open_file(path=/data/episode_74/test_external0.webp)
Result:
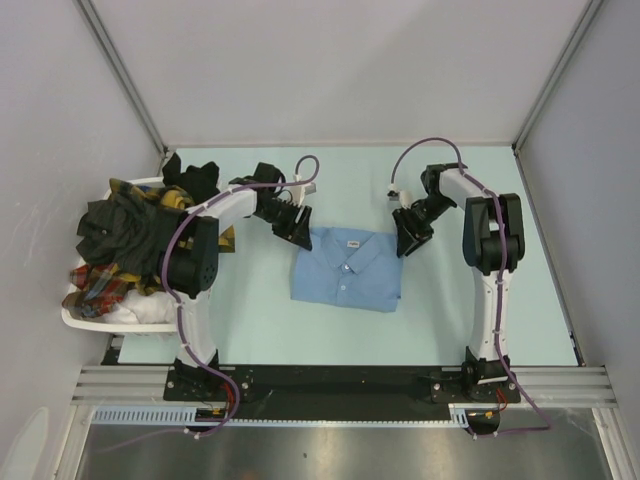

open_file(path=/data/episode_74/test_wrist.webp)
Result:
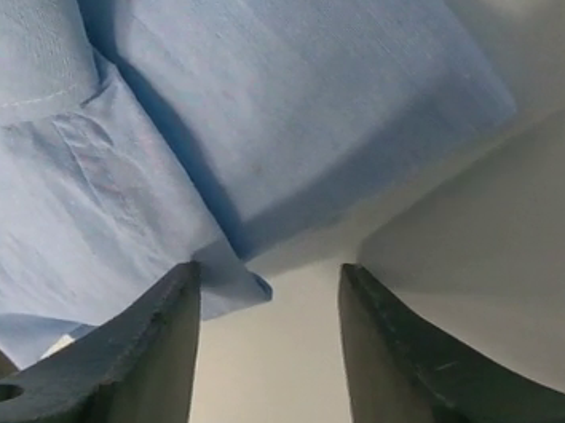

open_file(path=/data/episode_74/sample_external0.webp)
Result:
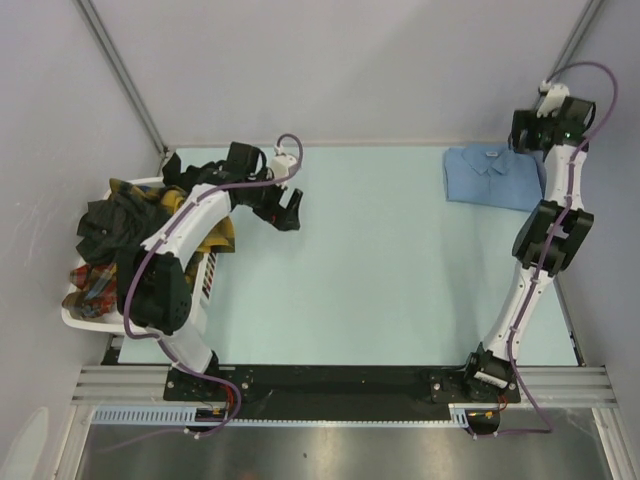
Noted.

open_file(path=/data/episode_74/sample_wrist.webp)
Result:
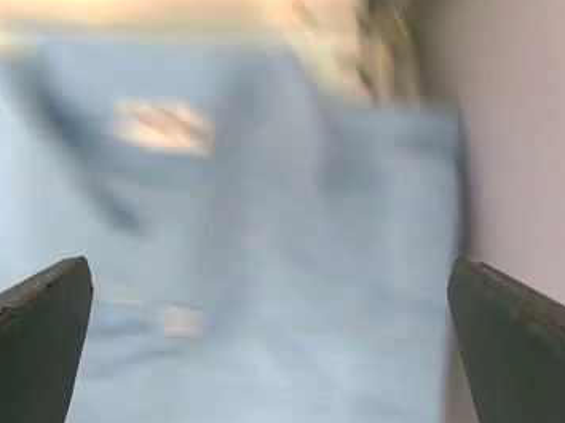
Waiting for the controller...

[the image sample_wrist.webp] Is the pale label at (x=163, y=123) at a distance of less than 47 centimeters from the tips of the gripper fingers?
yes

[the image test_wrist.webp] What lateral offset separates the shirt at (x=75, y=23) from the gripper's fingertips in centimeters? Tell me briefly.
About 4.2 centimeters to the left.

